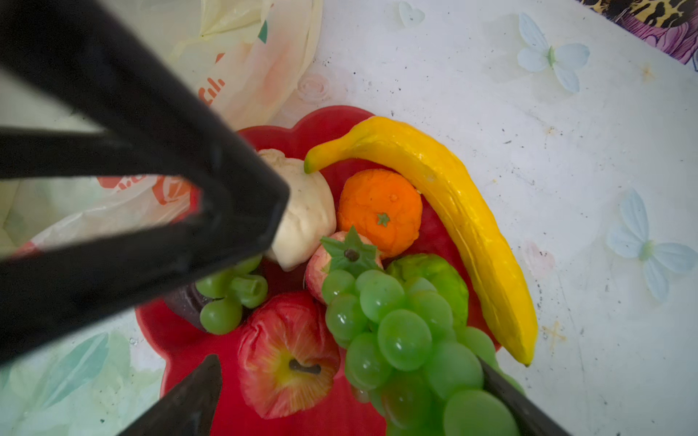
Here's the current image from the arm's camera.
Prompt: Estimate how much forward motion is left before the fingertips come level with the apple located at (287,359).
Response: 31 mm ahead.

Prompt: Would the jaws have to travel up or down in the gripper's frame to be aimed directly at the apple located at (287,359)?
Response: Shift down.

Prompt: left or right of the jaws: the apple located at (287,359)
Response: From what I can see, left.

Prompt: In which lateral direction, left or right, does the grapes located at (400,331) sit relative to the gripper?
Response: Right, no doubt.

